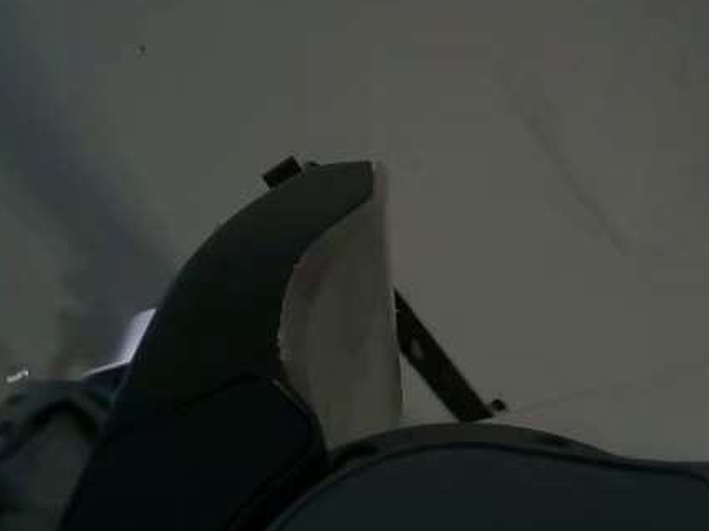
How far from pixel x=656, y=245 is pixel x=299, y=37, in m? 0.150 meters
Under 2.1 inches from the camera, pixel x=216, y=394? no
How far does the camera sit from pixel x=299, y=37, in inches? 9.3 inches
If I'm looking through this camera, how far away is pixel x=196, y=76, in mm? 264 millimeters
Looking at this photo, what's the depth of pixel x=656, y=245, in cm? 22.5 centimeters
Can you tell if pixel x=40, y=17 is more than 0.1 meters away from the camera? yes
